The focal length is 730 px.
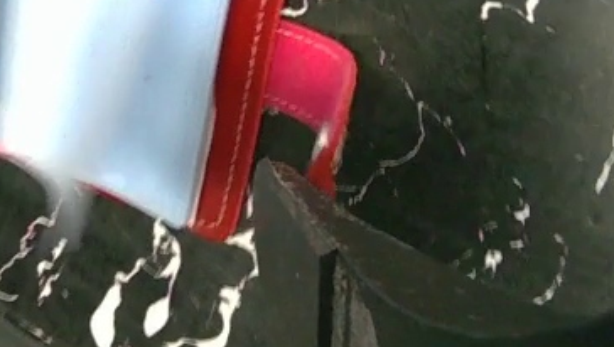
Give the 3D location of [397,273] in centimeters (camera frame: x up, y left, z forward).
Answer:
(-1.2, -1.0, 9.3)

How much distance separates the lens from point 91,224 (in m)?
0.21

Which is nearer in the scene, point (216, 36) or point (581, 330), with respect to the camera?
point (581, 330)

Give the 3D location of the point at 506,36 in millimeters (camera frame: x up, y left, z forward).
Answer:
(29, -41, 163)

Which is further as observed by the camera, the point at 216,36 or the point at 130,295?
the point at 130,295

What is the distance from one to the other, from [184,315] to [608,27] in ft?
0.43

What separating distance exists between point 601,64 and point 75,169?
0.414 feet

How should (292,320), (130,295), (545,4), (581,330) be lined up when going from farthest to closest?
1. (130,295)
2. (545,4)
3. (292,320)
4. (581,330)

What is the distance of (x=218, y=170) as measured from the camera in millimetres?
182

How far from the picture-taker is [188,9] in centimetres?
16.3

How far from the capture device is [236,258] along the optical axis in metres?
0.20

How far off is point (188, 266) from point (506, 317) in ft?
0.47

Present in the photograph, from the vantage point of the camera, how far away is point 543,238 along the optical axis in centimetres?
17.8

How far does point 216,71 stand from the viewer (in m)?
0.17

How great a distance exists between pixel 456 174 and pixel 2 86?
116 millimetres

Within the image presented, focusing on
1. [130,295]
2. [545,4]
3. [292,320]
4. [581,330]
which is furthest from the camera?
[130,295]

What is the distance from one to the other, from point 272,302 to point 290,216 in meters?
0.03

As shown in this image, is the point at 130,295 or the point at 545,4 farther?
the point at 130,295

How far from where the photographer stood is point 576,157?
16.9 cm

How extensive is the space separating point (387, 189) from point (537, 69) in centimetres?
4.3

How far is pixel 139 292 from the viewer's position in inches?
8.60

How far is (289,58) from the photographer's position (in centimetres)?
16.7

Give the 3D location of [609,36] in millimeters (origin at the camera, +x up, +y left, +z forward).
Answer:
(28, -58, 158)
